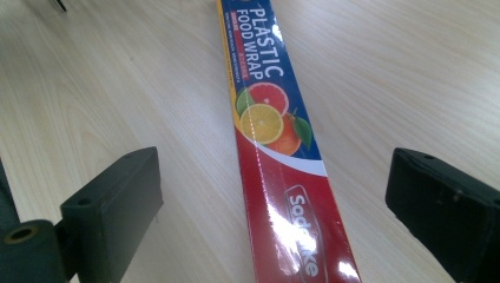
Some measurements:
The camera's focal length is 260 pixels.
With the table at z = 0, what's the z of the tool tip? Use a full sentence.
The tool tip's height over the table is 9.4 centimeters.
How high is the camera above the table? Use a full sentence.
The lens's height over the table is 19.6 centimeters.
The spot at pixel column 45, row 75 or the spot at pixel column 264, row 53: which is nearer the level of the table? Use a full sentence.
The one that's lower is the spot at pixel column 45, row 75.
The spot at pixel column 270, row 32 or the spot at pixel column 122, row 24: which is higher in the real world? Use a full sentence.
The one that's higher is the spot at pixel column 270, row 32.
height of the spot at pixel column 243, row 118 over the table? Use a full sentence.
Measured up from the table, the spot at pixel column 243, row 118 is at 5.4 centimeters.
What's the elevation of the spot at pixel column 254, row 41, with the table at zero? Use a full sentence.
Measured up from the table, the spot at pixel column 254, row 41 is at 5.4 centimeters.
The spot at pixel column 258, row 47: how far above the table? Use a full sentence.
The spot at pixel column 258, row 47 is 5.4 centimeters above the table.
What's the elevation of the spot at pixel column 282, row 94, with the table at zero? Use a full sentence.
Relative to the table, the height of the spot at pixel column 282, row 94 is 5.4 centimeters.
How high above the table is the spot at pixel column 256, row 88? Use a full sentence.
Relative to the table, the height of the spot at pixel column 256, row 88 is 5.4 centimeters.
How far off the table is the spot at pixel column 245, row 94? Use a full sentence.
The spot at pixel column 245, row 94 is 5.4 centimeters above the table.
